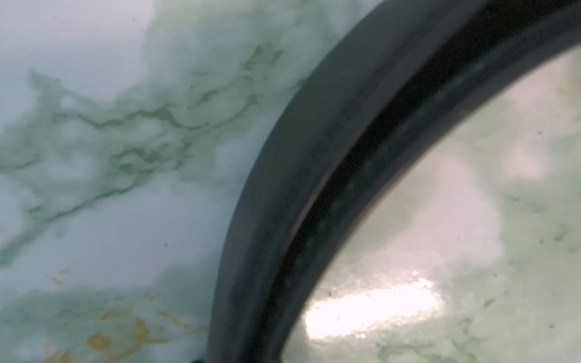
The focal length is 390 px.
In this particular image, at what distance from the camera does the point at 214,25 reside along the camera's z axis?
82 millimetres

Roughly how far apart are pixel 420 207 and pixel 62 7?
0.303 ft

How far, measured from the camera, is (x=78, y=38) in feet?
0.246

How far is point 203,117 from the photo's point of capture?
0.278ft

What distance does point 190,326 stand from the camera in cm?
9.3

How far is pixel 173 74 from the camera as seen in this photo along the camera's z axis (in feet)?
0.267

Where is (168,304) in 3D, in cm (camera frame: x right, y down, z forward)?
(-2.9, 2.7, 9.1)

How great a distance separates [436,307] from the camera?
10.9cm

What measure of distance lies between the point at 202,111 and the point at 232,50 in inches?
0.55

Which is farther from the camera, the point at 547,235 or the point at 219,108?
the point at 547,235

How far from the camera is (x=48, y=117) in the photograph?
7.6cm

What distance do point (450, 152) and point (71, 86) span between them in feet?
0.291

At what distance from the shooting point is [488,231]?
0.108m

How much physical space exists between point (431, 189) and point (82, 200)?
82mm

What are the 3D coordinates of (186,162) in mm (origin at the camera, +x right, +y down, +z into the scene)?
(-24, -4, 86)

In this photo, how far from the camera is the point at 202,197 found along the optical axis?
0.289 ft

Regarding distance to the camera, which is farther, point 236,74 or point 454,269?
point 454,269

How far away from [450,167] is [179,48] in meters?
0.069

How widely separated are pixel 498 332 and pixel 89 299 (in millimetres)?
105

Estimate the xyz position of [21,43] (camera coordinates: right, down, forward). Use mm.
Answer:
(-56, -27, 72)

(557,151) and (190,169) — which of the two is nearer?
(190,169)
